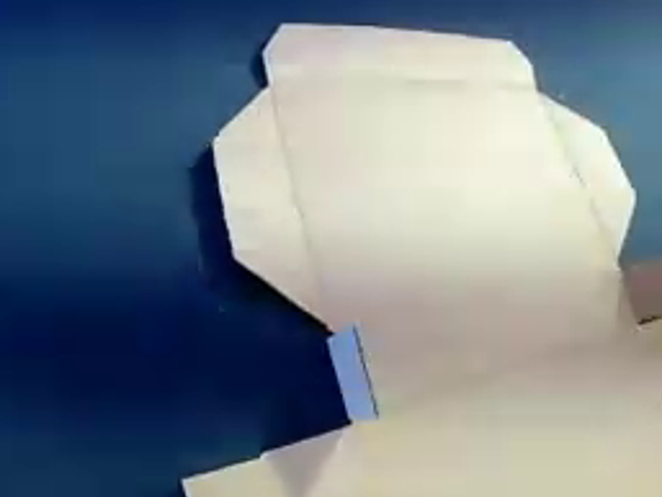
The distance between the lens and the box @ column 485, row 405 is 24.0 cm.
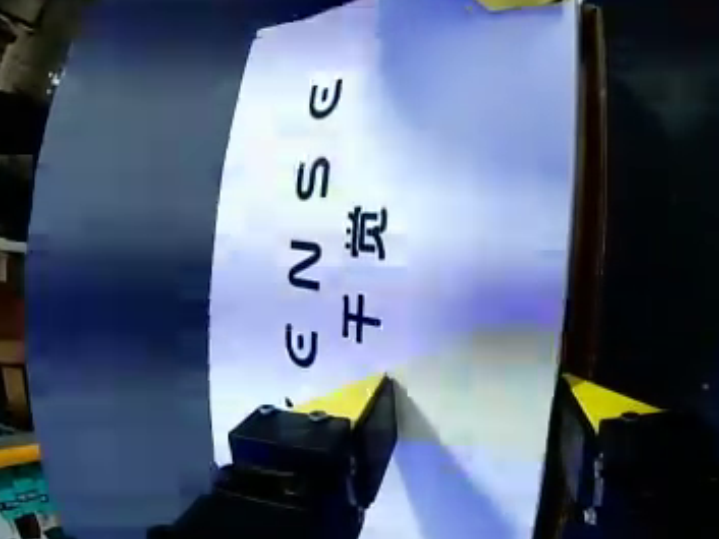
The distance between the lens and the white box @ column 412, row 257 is 10.7 cm.
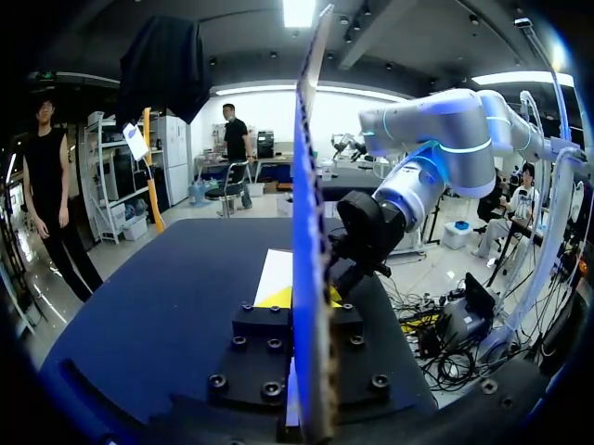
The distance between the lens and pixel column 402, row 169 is 30.7 cm.
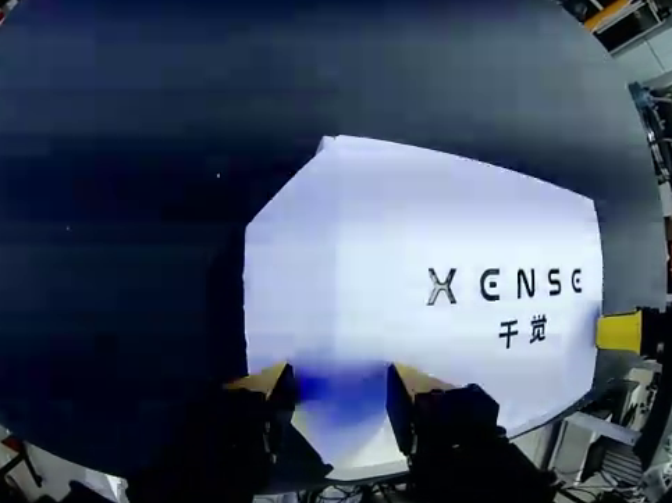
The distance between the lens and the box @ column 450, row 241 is 11.9 cm.
